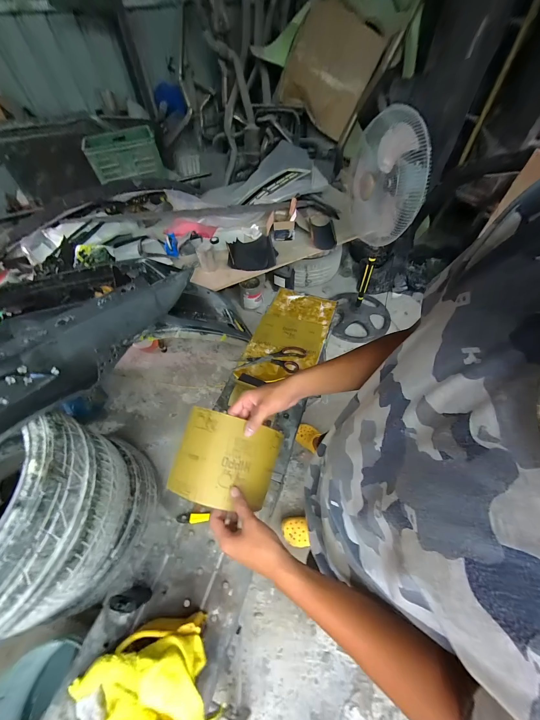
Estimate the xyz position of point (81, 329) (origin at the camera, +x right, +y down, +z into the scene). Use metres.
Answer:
(-0.549, -0.088, 0.744)

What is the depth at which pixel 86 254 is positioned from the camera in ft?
4.839

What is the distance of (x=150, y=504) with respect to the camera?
1.046 m

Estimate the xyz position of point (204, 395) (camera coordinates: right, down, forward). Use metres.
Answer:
(-0.392, 0.211, 1.536)

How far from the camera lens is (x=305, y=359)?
82.3 centimetres

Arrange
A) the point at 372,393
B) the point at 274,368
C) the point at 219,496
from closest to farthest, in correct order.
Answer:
the point at 372,393, the point at 219,496, the point at 274,368

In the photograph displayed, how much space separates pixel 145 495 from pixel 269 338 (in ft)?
2.715

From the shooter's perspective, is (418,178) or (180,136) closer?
(418,178)

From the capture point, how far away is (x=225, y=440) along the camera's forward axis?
0.428 m

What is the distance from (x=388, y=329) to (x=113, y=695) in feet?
6.043

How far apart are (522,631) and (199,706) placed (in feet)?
1.651

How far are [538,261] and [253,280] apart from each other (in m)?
1.633

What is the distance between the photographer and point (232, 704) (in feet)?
2.713

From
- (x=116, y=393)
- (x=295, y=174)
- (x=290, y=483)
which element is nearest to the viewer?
(x=290, y=483)

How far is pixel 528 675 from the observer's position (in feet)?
0.412

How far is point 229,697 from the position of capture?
2.752 feet

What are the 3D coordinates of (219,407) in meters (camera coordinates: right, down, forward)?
(-0.145, 0.136, 0.733)

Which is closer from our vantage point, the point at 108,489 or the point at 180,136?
the point at 108,489

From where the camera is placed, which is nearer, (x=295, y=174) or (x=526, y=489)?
(x=526, y=489)

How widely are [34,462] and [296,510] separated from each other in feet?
3.223

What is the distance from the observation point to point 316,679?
2.837 ft

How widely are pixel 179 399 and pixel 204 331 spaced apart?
2.113 feet

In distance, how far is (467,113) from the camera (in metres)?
1.677
